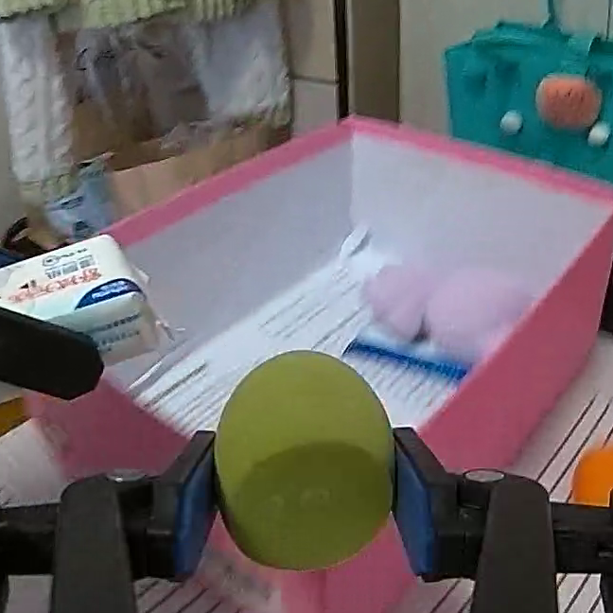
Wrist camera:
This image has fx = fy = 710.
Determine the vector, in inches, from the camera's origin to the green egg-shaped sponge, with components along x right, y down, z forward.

[0.0, 1.0, 4.8]

